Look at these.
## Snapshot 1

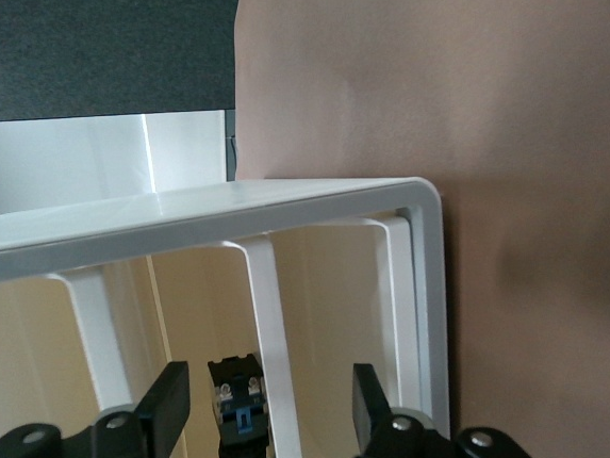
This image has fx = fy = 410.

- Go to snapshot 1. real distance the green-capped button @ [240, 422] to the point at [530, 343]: 16.0 cm
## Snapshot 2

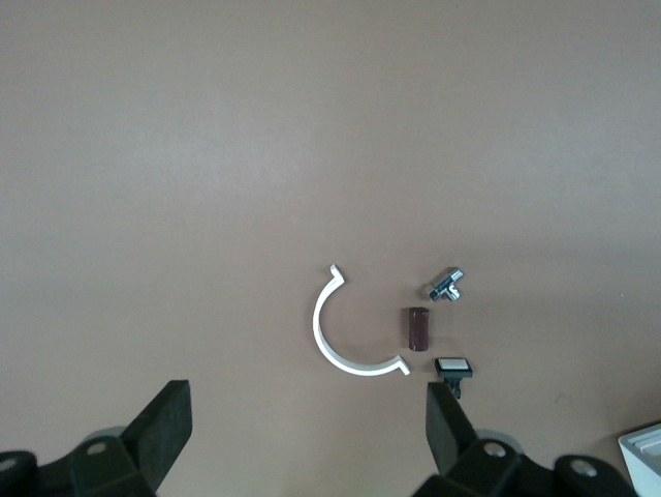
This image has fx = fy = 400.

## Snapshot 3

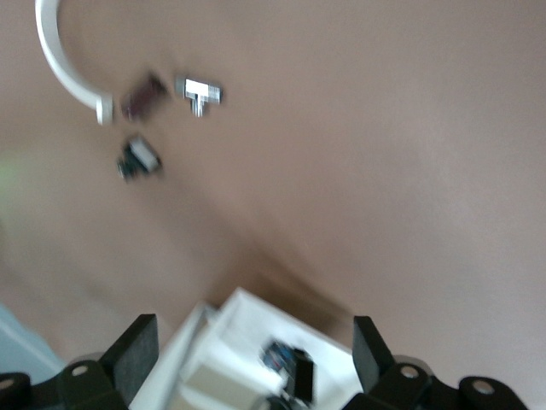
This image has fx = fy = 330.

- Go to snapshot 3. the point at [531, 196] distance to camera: 41.7 cm
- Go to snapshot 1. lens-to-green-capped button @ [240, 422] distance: 23.5 cm
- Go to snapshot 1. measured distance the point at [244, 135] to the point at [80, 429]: 41.6 cm
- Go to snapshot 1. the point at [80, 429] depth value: 25.3 cm
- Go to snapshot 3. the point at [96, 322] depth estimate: 68.2 cm
